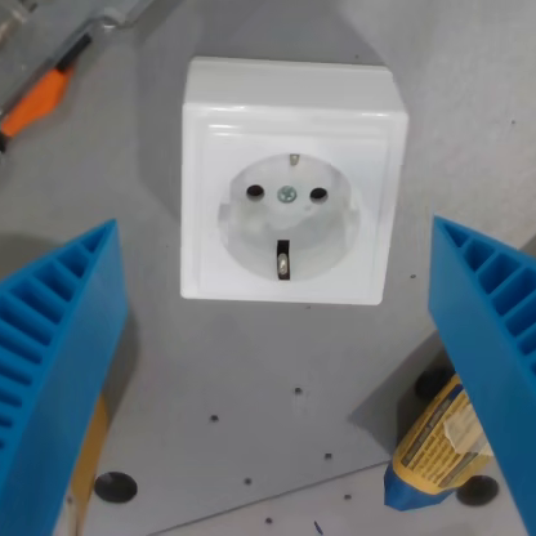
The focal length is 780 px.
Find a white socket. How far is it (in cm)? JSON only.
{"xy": [293, 146], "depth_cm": 21.1}
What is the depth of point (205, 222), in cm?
21.9
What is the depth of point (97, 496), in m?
0.331
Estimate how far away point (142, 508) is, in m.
0.335
